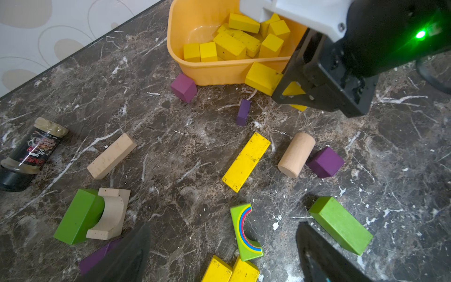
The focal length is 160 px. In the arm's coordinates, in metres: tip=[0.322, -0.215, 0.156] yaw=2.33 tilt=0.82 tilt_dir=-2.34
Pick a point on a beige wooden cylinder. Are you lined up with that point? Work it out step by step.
Beige wooden cylinder: pixel (292, 162)
Spot straight below the gripper: (228, 213)
Error right in the picture ≈ 0.091 m
Error up in the picture ≈ 0.063 m
Picture right, in the arm's axes = (cos(yaw), sin(yaw)) = (cos(2.33), sin(2.33)) = (-0.688, 0.725)
Picture up, in the arm's axes = (-sin(yaw), cos(yaw)) = (-0.725, -0.688)
Move = error right * picture right + error up * picture up = 0.091 * (-0.688, 0.725) + 0.063 * (-0.725, -0.688) = (-0.108, 0.023) m
Target = tip + move = (0.322, -0.215) + (-0.108, 0.023) = (0.214, -0.192) m
Length of the move = sqrt((-0.108)^2 + 0.023^2) = 0.110 m
Lined up (within 0.02 m)? 0.110 >= 0.02, so no
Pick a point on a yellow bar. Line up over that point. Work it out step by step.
Yellow bar: pixel (237, 174)
Spot straight below the gripper: (228, 213)
Error right in the picture ≈ 0.014 m
Error up in the picture ≈ 0.050 m
Picture right, in the arm's axes = (cos(yaw), sin(yaw)) = (cos(2.33), sin(2.33)) = (-0.688, 0.725)
Picture up, in the arm's axes = (-sin(yaw), cos(yaw)) = (-0.725, -0.688)
Move = error right * picture right + error up * picture up = 0.014 * (-0.688, 0.725) + 0.050 * (-0.725, -0.688) = (-0.046, -0.024) m
Target = tip + move = (0.322, -0.215) + (-0.046, -0.024) = (0.276, -0.239) m
Length of the move = sqrt((-0.046)^2 + (-0.024)^2) = 0.052 m
Lined up before the move (within 0.02 m)? 0.052 >= 0.02, so no
